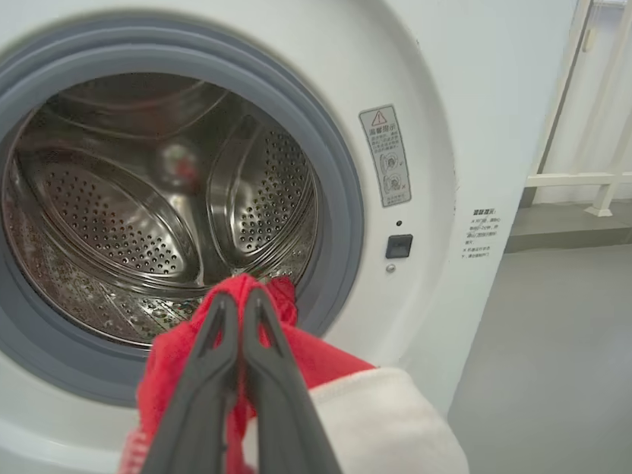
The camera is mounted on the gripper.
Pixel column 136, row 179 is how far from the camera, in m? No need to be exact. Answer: 0.59 m
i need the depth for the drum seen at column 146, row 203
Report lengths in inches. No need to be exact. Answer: 24 in
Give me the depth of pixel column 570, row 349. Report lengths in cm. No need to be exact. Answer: 98 cm
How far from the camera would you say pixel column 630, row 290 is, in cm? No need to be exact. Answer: 126 cm
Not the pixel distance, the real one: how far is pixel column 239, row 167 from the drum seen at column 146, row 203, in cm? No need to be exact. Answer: 17 cm
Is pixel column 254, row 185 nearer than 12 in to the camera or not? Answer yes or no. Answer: No
